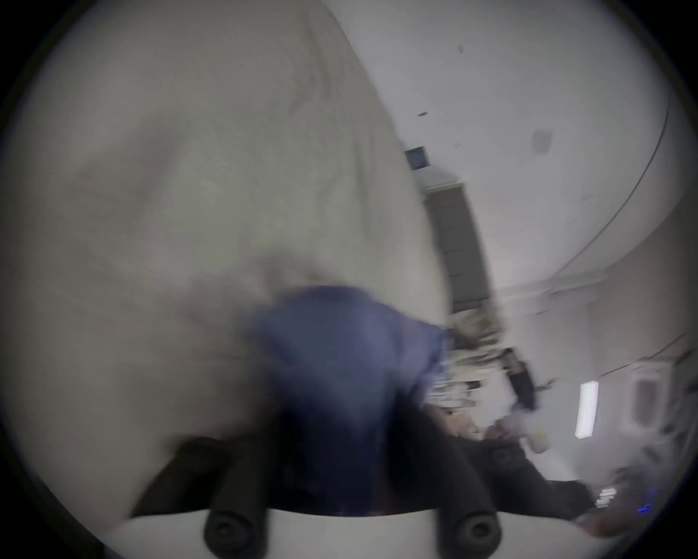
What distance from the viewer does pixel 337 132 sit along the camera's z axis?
8.06 inches

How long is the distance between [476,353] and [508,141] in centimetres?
125.9

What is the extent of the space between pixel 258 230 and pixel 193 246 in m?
0.040

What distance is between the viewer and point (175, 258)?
6.4 centimetres

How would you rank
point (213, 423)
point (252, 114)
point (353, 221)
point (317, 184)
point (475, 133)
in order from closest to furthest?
1. point (213, 423)
2. point (252, 114)
3. point (317, 184)
4. point (353, 221)
5. point (475, 133)

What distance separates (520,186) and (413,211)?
1.322 m

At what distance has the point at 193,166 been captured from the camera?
68 mm

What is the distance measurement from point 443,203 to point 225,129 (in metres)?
1.404

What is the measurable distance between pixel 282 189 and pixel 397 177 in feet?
1.535

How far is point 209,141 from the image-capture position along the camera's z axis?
0.074 m

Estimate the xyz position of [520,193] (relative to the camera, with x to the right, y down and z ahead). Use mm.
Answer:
(1392, -710, 1215)

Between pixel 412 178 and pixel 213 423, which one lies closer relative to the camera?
pixel 213 423

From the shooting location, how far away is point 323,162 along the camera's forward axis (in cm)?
17.2

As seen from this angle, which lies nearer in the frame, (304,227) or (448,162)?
(304,227)

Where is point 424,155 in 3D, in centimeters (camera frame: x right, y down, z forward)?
(47.0, -77.5, 108.8)

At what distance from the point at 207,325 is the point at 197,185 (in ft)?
0.209

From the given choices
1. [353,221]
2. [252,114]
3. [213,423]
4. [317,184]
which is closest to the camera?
[213,423]

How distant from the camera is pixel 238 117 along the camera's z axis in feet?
0.285

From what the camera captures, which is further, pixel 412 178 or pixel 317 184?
pixel 412 178

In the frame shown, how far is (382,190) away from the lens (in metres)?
0.344

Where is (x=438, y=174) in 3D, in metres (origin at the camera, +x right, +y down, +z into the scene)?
(0.615, -0.728, 1.227)

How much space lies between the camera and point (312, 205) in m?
0.154

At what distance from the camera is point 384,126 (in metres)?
0.518
